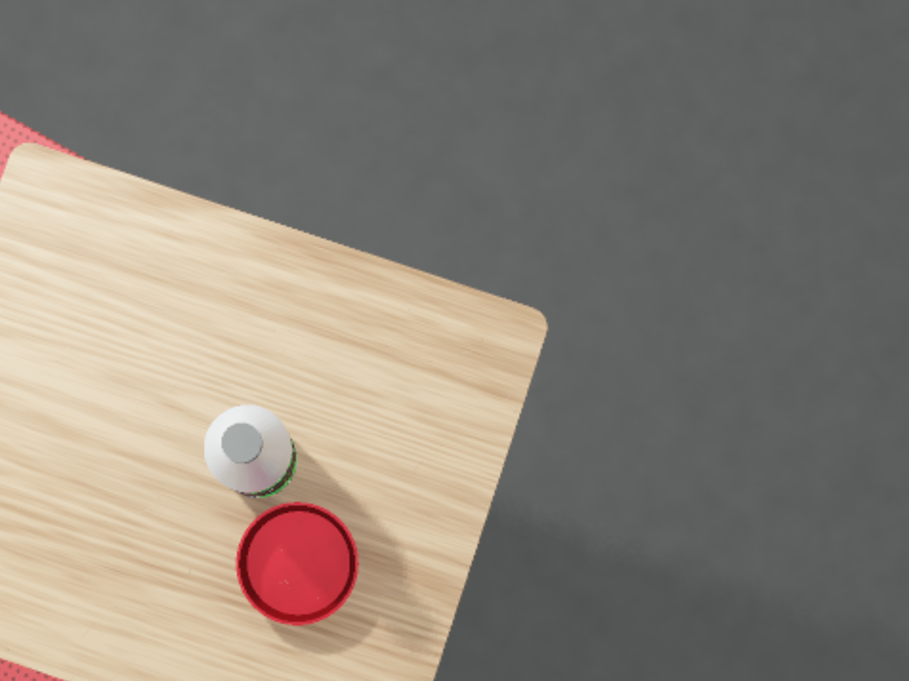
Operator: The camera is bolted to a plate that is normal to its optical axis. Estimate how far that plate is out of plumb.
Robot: 79°.
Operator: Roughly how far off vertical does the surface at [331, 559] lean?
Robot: 90°.
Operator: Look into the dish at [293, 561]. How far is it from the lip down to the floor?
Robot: 3 cm.
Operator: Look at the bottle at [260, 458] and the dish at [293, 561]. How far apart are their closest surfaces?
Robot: 1 cm.
